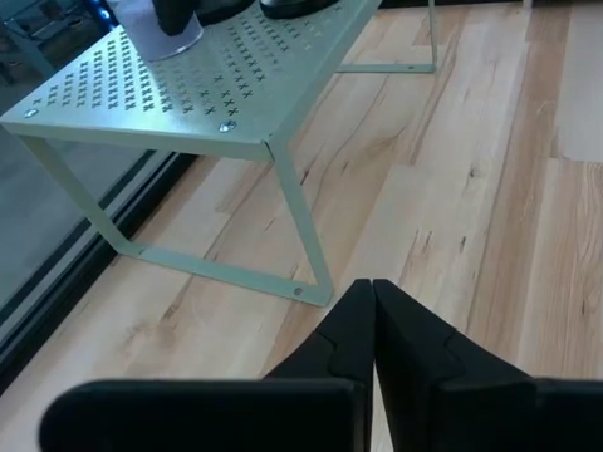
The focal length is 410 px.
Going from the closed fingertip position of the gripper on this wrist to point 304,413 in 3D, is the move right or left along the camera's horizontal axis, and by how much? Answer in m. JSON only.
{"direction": "left", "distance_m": 0.019}

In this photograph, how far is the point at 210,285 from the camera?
1.161 feet

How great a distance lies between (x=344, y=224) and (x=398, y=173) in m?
0.073

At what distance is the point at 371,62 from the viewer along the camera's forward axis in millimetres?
515

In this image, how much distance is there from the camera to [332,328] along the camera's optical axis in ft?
0.246

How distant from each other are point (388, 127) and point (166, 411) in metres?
0.417

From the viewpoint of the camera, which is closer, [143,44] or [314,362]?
[314,362]

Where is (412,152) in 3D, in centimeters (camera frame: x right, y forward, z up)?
(10.8, 38.7, 7.1)

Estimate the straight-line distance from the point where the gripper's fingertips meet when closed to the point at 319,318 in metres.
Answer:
0.199

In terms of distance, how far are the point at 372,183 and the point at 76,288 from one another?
287 mm

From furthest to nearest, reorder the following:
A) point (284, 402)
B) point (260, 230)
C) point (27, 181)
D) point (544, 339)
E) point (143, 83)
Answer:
1. point (27, 181)
2. point (260, 230)
3. point (143, 83)
4. point (544, 339)
5. point (284, 402)

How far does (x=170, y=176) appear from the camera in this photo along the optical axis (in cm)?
46.0

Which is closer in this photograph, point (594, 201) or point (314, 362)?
point (314, 362)

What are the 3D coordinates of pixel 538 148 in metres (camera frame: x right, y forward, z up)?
(0.210, 0.343, 0.069)

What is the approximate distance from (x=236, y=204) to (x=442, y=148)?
0.680ft

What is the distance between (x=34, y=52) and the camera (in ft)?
9.705

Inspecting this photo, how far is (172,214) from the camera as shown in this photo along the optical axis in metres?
0.431

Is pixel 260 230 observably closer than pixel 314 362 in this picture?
No

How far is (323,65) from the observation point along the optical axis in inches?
9.06

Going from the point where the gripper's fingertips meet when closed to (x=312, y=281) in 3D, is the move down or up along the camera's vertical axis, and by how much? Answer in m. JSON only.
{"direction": "down", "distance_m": 0.024}

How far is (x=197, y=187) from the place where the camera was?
448mm

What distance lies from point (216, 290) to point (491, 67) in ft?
1.236

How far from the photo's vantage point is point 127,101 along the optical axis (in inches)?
10.61

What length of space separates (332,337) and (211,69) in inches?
9.26

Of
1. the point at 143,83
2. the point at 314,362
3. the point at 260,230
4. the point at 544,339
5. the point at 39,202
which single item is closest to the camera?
the point at 314,362

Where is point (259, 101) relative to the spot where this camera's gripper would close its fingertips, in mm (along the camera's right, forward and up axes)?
(-42, 114, 87)

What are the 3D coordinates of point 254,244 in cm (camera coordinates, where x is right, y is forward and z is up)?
(-4.1, 37.0, -1.6)
